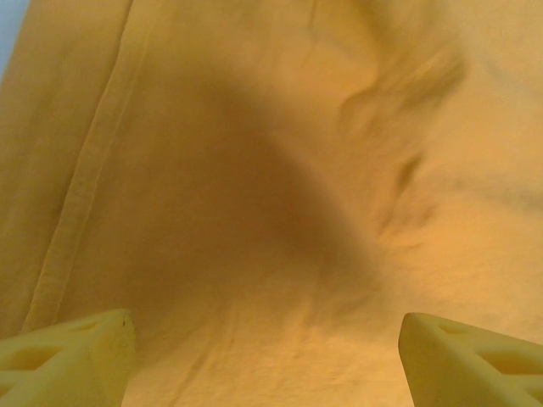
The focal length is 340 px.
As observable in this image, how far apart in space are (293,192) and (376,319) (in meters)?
0.065

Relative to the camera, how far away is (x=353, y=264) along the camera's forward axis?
0.134m

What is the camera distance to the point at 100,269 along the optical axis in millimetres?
106

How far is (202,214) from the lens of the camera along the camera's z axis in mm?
116

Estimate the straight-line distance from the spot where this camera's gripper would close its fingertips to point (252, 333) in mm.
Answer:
32

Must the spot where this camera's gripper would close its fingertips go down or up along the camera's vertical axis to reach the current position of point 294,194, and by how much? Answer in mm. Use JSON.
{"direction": "up", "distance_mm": 39}

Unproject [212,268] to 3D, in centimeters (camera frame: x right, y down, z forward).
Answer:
(-1.9, 2.2, 11.8)

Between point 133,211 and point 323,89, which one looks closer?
point 133,211

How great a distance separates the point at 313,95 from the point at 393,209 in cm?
5.8

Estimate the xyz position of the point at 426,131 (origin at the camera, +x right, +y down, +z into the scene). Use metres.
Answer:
(0.069, -0.032, 0.142)

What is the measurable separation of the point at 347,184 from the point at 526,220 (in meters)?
0.102

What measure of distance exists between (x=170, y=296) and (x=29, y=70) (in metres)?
0.083

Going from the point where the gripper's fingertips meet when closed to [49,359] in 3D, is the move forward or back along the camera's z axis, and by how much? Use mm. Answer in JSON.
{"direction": "back", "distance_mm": 25}

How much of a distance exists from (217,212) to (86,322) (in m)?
0.052

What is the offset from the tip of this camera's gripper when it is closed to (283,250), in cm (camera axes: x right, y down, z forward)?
(0.6, -1.8, 3.2)

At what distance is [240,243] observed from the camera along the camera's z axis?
12.1 cm

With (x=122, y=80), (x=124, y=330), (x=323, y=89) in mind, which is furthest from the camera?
(x=323, y=89)

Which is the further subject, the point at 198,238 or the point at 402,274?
the point at 402,274

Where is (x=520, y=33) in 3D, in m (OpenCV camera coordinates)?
(0.128, -0.087, 0.167)

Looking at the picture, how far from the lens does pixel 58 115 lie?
4.04 inches

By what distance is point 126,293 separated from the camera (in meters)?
0.109

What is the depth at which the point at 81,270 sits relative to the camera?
0.342 feet

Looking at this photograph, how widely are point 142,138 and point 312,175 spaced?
0.206 ft

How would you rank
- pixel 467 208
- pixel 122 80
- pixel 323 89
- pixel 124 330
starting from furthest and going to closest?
1. pixel 467 208
2. pixel 323 89
3. pixel 122 80
4. pixel 124 330

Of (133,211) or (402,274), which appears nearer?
(133,211)

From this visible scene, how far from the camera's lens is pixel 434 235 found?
148 millimetres

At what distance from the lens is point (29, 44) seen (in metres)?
0.100
